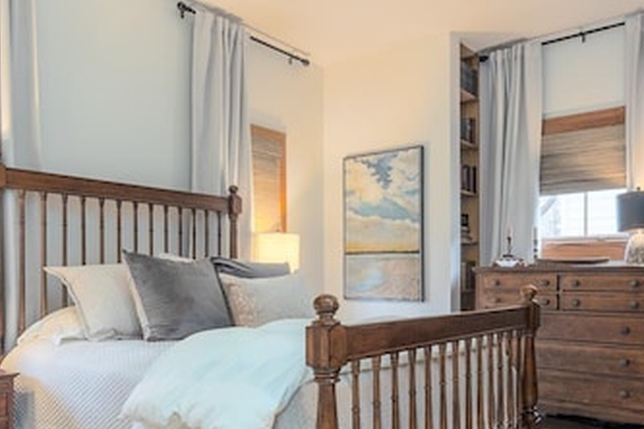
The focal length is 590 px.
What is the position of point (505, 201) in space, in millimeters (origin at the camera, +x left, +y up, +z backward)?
(-1419, 85, -4520)

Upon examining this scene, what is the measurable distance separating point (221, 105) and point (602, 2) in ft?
8.46

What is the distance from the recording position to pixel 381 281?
4706 mm

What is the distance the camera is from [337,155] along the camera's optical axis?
5126mm

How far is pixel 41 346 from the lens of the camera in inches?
103

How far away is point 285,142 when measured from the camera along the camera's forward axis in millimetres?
4866

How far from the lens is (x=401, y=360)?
2.22 metres

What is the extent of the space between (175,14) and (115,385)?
2659 mm

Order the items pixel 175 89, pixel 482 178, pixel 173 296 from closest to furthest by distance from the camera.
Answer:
1. pixel 173 296
2. pixel 175 89
3. pixel 482 178

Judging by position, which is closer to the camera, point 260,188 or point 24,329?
point 24,329

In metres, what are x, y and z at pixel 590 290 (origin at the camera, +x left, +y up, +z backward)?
(-1.66, -0.48, -3.54)

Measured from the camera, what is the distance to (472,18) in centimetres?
421

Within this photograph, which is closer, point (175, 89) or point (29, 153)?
point (29, 153)

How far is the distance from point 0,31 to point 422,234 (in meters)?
2.96

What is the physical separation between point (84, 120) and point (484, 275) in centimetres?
269

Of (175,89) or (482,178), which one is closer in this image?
(175,89)

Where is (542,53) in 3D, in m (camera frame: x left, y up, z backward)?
(-1.68, 1.20, -4.55)

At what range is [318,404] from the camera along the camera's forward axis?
1.51 meters

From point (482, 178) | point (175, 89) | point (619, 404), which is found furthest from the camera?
point (482, 178)

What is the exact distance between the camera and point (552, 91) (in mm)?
4469

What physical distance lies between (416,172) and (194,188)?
5.61 feet

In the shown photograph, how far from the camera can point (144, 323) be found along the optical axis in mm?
2710

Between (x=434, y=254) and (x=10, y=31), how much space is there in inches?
118
